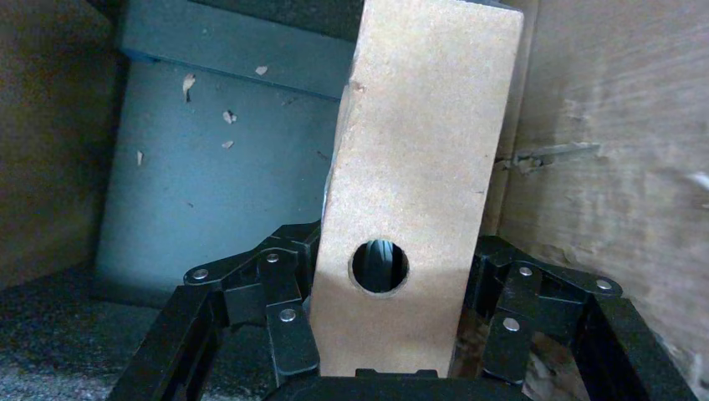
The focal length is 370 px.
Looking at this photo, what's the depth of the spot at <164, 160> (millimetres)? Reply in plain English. The camera is separated from the spot at <164, 160> by 262 mm.
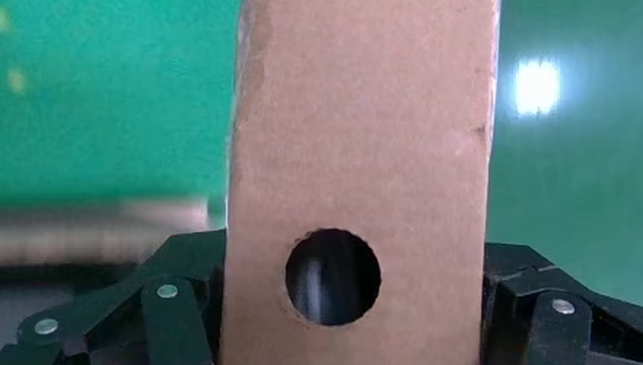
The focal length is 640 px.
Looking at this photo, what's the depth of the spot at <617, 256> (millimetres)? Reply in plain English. The camera is separated from the spot at <617, 256> by 793 mm.
